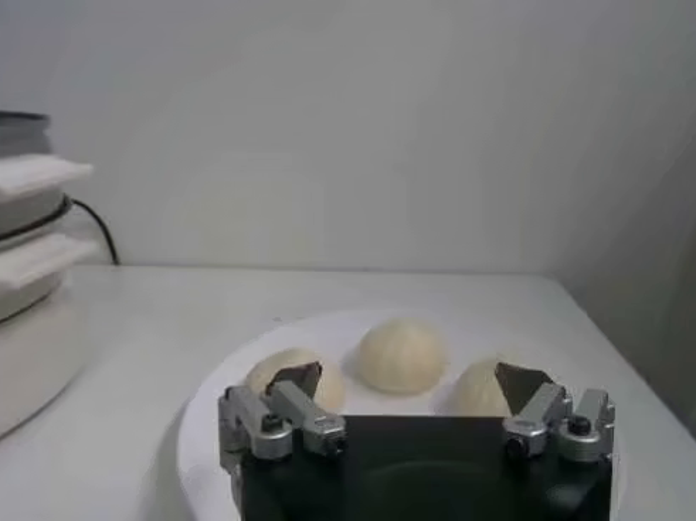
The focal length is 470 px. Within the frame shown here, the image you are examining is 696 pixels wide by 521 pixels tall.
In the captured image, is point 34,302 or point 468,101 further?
point 468,101

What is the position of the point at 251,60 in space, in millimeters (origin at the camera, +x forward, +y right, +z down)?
(587, -116, -245)

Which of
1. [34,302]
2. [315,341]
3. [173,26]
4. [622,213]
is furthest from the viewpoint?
[622,213]

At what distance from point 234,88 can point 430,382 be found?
43.0 cm

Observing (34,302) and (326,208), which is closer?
(34,302)

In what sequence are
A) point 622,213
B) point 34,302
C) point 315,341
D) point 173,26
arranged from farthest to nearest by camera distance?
point 622,213, point 173,26, point 315,341, point 34,302

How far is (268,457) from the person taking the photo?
144 mm

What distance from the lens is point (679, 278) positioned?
0.710 m

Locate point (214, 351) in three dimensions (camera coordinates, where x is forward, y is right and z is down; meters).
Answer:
(0.483, -0.133, 0.092)

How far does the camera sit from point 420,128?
0.618 m

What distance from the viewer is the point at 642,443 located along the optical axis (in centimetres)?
37.2

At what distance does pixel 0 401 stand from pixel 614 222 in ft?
2.418

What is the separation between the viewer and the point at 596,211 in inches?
26.16

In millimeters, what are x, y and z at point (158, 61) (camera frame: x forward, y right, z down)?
(589, -228, -240)

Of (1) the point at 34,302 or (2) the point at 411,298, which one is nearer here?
(1) the point at 34,302

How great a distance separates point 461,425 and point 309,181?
1.708ft

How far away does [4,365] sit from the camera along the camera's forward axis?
355 mm

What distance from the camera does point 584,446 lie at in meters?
0.139

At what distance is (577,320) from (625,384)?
0.467 feet

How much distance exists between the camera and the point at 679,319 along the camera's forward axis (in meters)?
0.739

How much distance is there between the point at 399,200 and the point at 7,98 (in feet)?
1.641

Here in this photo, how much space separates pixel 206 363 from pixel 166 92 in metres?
0.347

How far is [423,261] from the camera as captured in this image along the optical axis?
2.276 ft
